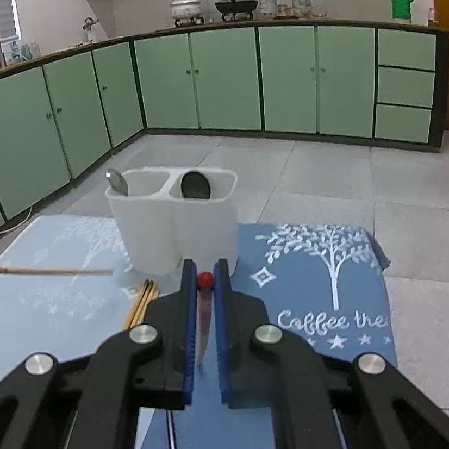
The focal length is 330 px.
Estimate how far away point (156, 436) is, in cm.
23.5
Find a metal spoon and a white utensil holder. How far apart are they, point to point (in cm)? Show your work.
Metal spoon: at (114, 178), depth: about 41.0 cm
White utensil holder: at (165, 226), depth: about 39.1 cm
Offset in the image plane: about 8.9 cm
Depth offset = 41.0 - 39.1 = 1.9 cm
Distance = sqrt(offset in the image plane^2 + depth offset^2) = sqrt(8.9^2 + 1.9^2) = 9.1 cm
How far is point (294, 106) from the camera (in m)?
2.036
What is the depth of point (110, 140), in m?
2.191
